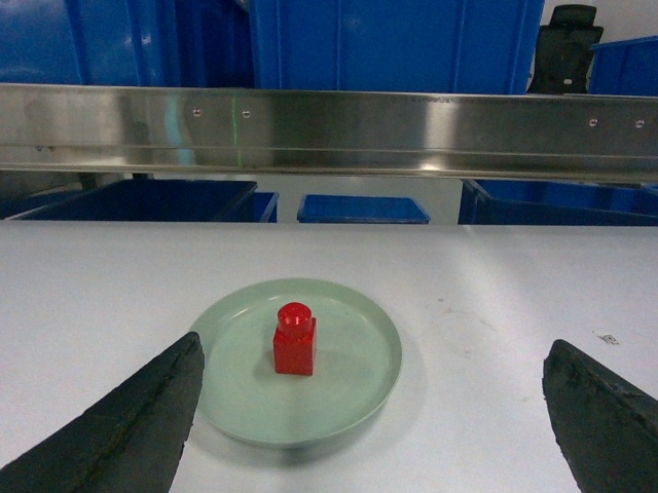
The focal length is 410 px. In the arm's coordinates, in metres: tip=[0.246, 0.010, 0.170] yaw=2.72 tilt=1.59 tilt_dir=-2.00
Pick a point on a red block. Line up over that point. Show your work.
Red block: pixel (296, 339)
Spot straight below the gripper: below the image
Error right in the image ≈ -0.037 m
Error up in the image ≈ 0.168 m
Image right, in the arm's axes = (cos(yaw), sin(yaw)) = (cos(2.72), sin(2.72)) = (-0.912, 0.409)
Image up, in the arm's axes = (-sin(yaw), cos(yaw)) = (-0.409, -0.912)
Move = error right * image right + error up * image up = -0.037 * (-0.912, 0.409) + 0.168 * (-0.409, -0.912) = (-0.035, -0.168) m
Target = tip + move = (0.246, 0.010) + (-0.035, -0.168) = (0.211, -0.158) m
Length of the move = sqrt((-0.035)^2 + (-0.168)^2) = 0.172 m
Already lined up (within 0.02 m)? 0.172 >= 0.02, so no
